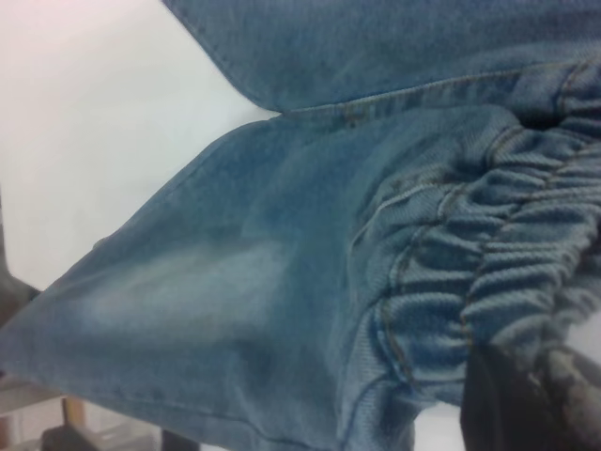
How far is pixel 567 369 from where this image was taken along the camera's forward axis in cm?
11.4

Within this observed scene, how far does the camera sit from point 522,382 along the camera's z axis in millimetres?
104

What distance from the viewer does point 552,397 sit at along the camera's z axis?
0.118 m

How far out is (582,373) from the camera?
109 millimetres
